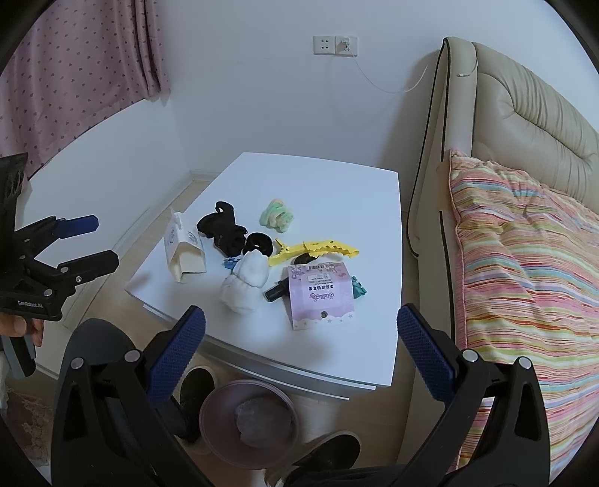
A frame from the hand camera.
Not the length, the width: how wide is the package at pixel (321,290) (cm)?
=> About 6.2 cm across.
